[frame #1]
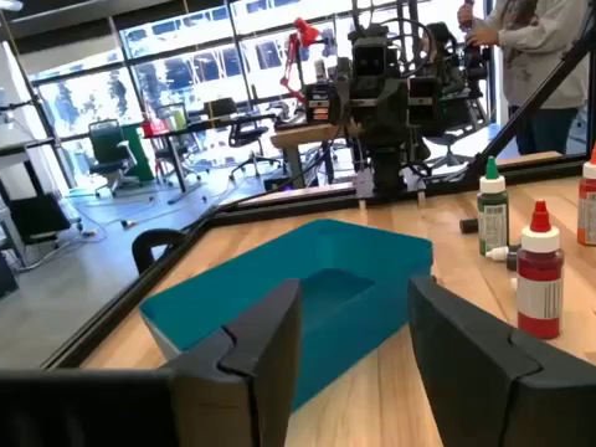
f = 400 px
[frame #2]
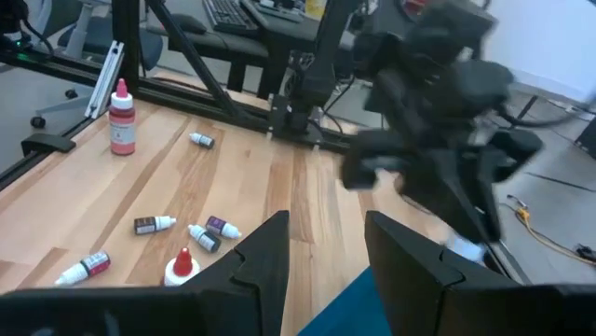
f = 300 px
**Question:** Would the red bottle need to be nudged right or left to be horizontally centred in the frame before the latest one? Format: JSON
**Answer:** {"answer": "left"}

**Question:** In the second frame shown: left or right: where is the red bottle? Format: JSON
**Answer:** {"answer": "left"}

